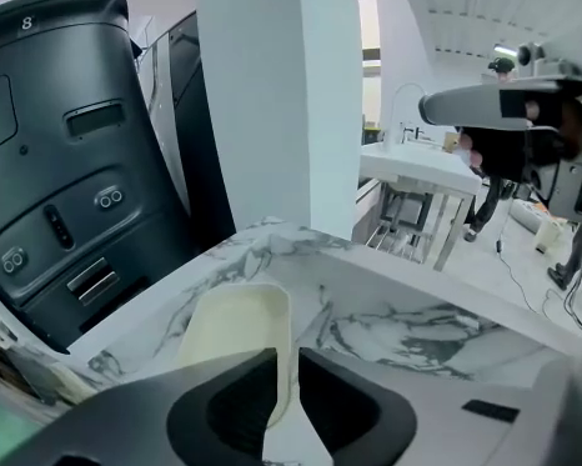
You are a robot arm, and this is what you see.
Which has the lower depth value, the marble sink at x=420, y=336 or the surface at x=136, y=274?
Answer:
The marble sink at x=420, y=336.
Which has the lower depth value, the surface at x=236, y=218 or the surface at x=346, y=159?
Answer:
The surface at x=346, y=159.
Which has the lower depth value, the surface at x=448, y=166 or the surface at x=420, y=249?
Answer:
The surface at x=448, y=166.
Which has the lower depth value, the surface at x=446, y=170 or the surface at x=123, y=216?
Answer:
The surface at x=123, y=216.
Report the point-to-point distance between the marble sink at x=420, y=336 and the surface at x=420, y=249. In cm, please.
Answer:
137.3 cm.
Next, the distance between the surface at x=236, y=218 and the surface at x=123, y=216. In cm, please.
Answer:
26.3 cm.
